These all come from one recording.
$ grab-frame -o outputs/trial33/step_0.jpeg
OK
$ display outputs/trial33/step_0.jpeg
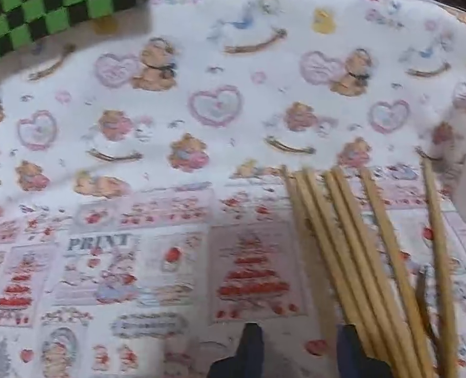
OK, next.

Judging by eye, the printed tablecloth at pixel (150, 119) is 0.219m from the camera.
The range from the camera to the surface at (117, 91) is 0.201m.
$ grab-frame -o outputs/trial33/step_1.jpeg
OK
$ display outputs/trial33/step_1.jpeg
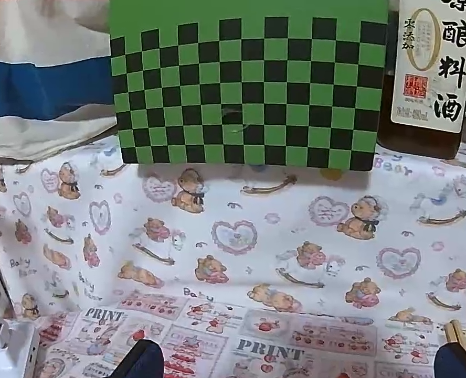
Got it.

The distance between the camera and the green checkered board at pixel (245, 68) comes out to 0.181m.
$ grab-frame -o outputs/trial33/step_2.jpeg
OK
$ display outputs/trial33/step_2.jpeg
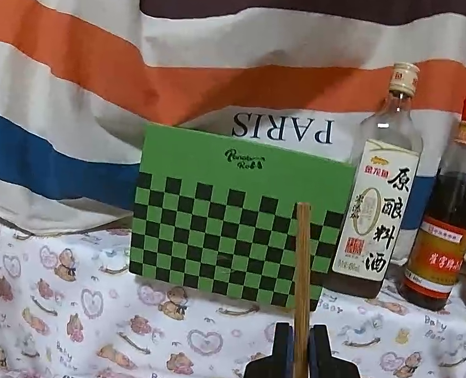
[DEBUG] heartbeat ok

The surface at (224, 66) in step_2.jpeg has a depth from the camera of 0.315m.
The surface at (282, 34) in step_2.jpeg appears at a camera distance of 0.301m.
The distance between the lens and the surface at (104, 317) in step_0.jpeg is 0.170m.
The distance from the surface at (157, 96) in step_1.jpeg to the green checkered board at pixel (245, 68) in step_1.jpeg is 0.060m.
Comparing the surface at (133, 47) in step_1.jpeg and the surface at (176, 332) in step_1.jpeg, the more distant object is the surface at (176, 332) in step_1.jpeg.
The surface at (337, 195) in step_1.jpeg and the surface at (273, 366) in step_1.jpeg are 0.137m apart.
